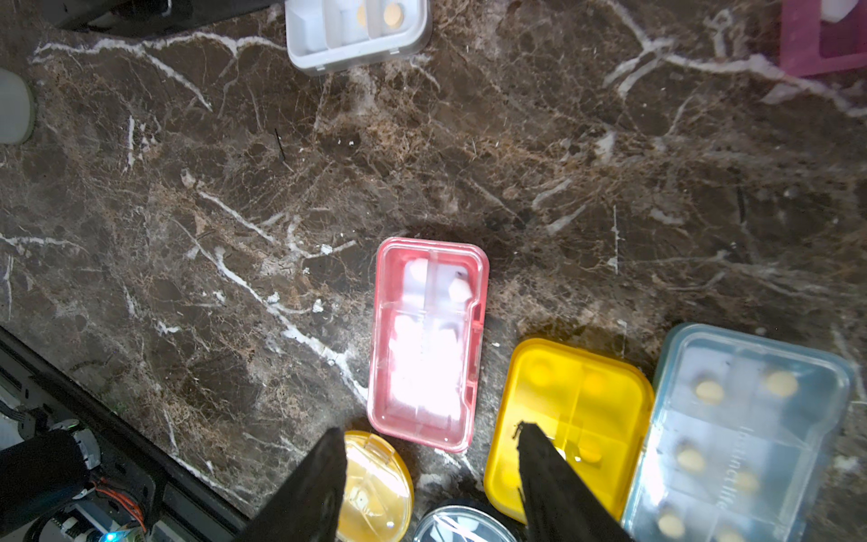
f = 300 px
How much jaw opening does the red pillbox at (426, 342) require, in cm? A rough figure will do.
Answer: It's about 7 cm across.
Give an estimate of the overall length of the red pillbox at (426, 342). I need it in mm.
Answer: It's about 115 mm long.
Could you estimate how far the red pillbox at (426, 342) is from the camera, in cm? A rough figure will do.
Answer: About 19 cm.
